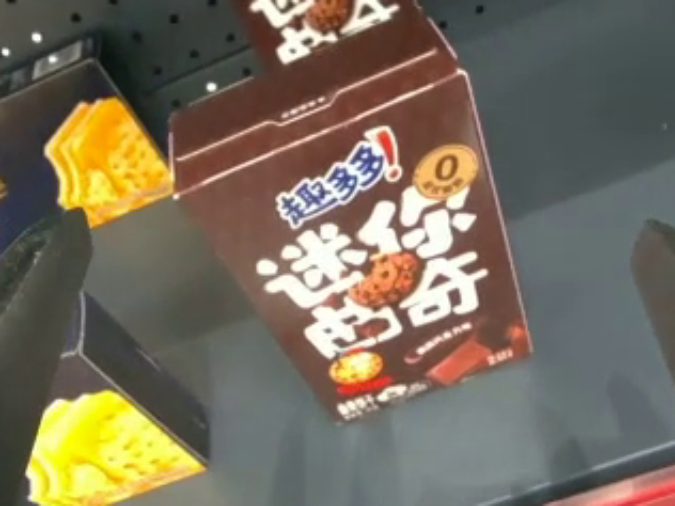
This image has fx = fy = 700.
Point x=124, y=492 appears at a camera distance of thirty-two centimetres.
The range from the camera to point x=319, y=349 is twenty-seven centimetres.
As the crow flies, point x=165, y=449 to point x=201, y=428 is three centimetres.
